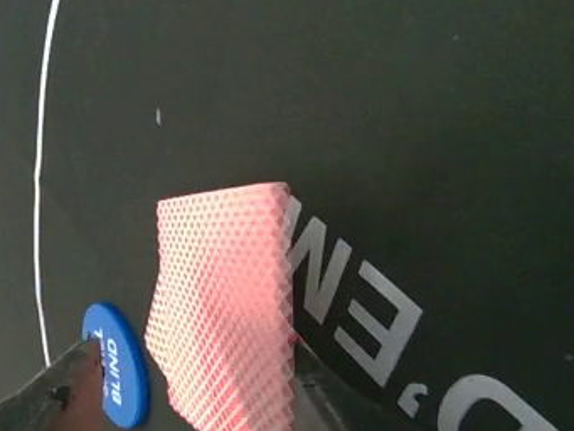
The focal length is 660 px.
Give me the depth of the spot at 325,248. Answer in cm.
14.5 cm
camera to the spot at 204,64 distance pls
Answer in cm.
17.0 cm
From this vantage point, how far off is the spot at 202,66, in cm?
17.1 cm
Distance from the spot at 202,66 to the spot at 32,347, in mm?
227 mm
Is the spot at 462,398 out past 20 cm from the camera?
no
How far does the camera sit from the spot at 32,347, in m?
0.335 m
